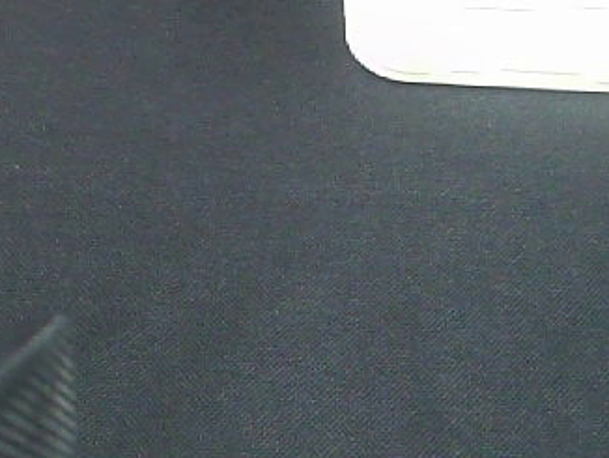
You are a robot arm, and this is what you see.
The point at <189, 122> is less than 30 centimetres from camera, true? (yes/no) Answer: No
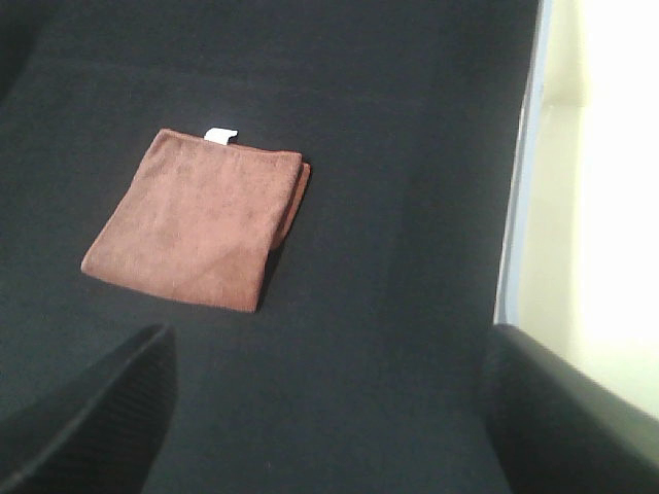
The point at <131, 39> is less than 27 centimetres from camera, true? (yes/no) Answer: No
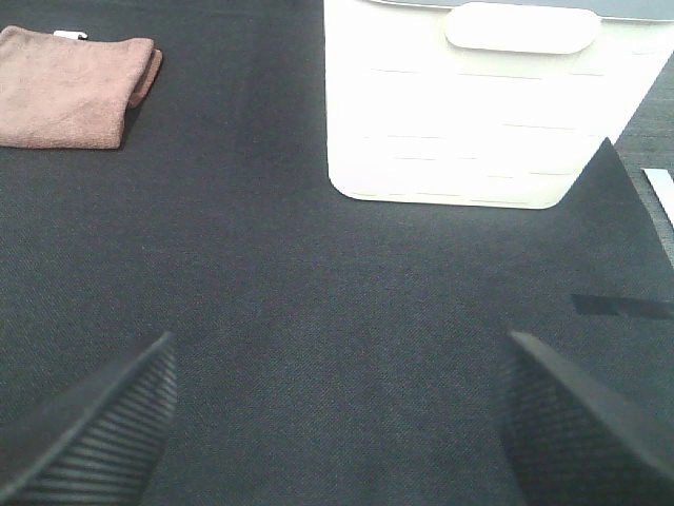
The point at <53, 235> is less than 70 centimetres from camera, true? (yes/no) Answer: Yes
